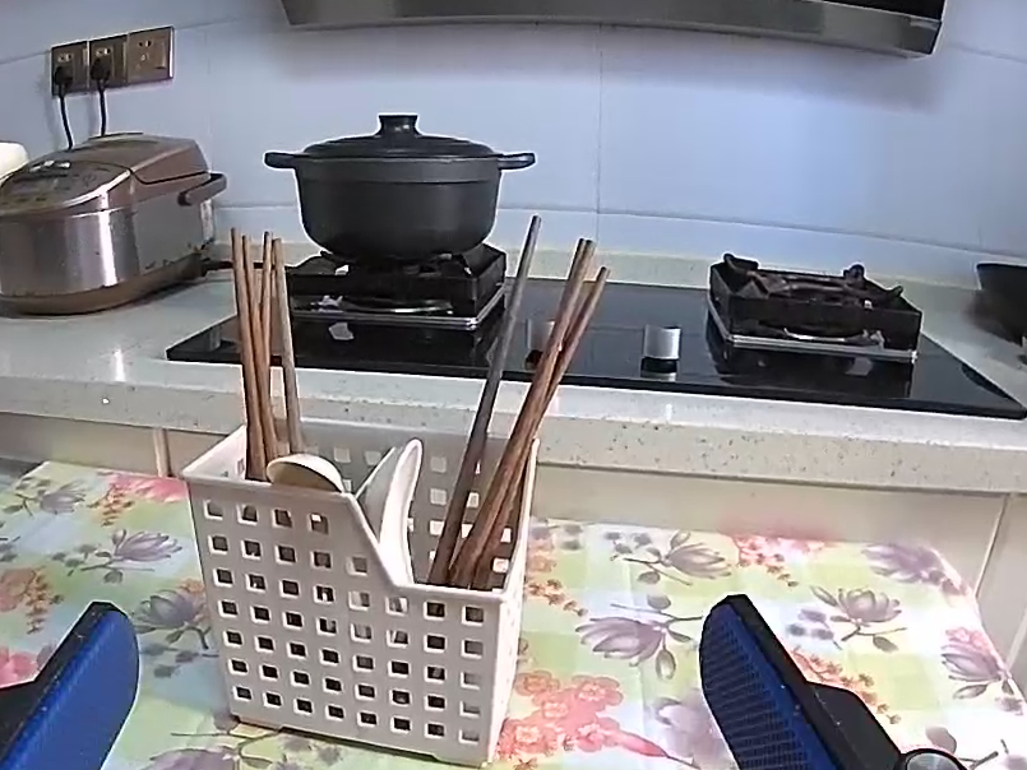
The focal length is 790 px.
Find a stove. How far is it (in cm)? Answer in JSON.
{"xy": [348, 335], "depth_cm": 78.1}
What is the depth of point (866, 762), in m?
0.078
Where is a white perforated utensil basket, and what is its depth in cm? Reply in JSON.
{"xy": [341, 652], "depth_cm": 35.3}
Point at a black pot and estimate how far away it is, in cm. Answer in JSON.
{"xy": [391, 196], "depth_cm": 78.3}
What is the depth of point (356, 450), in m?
0.405
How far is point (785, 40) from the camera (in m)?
0.945
